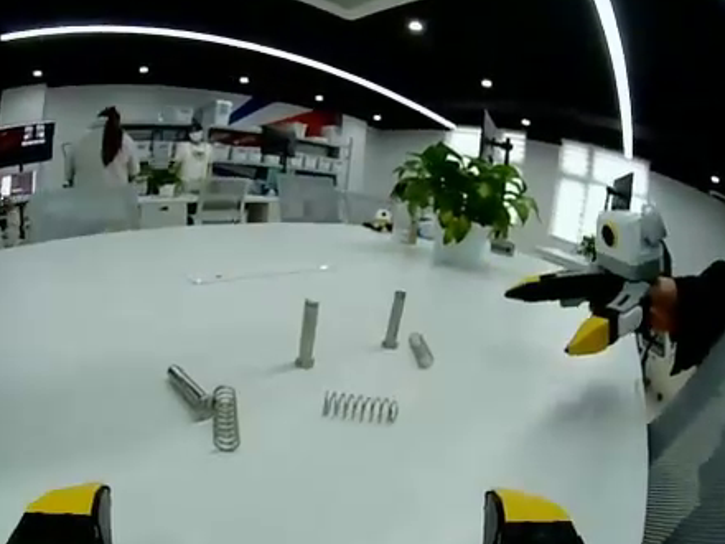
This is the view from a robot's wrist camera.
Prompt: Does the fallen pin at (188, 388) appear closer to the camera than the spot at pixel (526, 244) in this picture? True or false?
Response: True.

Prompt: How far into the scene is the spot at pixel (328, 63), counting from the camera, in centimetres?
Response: Looks like 415.2 cm.

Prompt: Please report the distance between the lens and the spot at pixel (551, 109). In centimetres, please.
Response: Maybe 419.4 cm.

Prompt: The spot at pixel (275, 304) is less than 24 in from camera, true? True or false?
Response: True.

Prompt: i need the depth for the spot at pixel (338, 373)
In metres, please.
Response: 0.284 m, roughly.

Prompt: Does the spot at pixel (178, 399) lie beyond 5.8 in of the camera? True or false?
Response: True.

